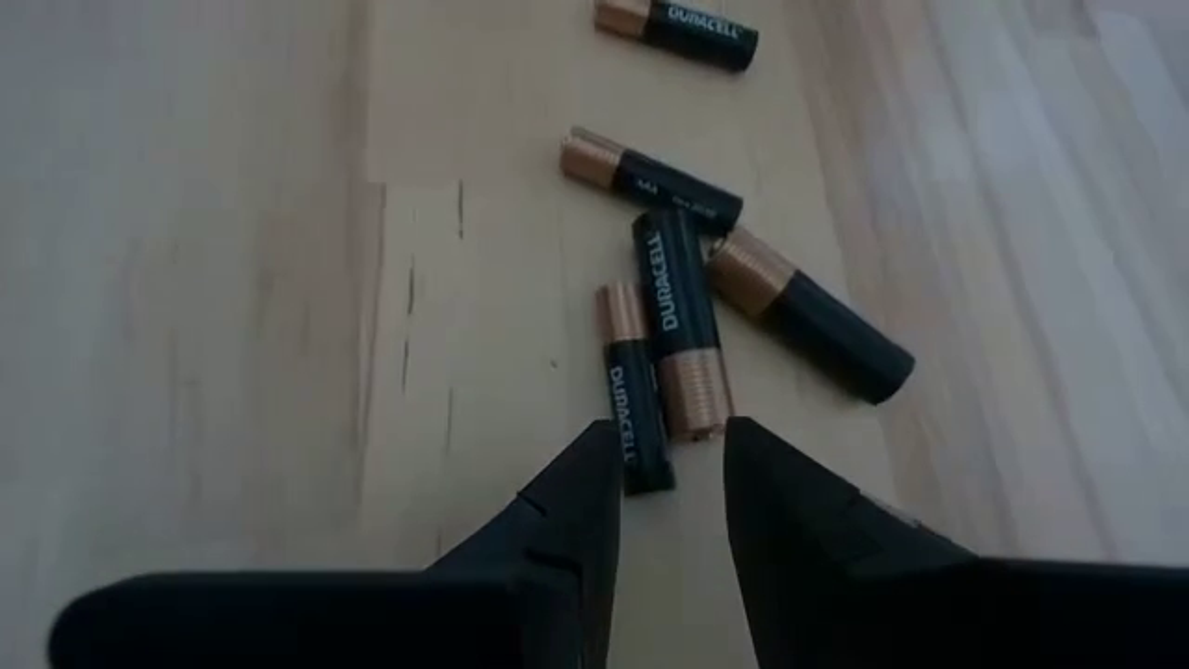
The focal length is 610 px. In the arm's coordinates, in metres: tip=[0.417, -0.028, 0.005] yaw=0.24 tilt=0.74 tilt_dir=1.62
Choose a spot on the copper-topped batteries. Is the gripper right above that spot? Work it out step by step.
Copper-topped batteries: at (677, 344)
Going straight down, the gripper lands at: (650, 444)
Error right in the image ≈ 0.005 m
Error up in the image ≈ 0.019 m
Image right, in the arm's axes = (cos(yaw), sin(yaw)) = (cos(0.24), sin(0.24)) = (0.971, 0.238)
Image up, in the arm's axes = (-sin(yaw), cos(yaw)) = (-0.238, 0.971)
Move = error right × image right + error up × image up = 0.005 × (0.971, 0.238) + 0.019 × (-0.238, 0.971) = (0.000, 0.020) m
Goal = tip + move = (0.417, -0.028) + (0.000, 0.020) = (0.417, -0.008) m
Length of the move = √(0.000² + 0.020²) = 0.02000 m
Lined up (within 0.02 m)? 0.02000 ≥ 0.02, so no
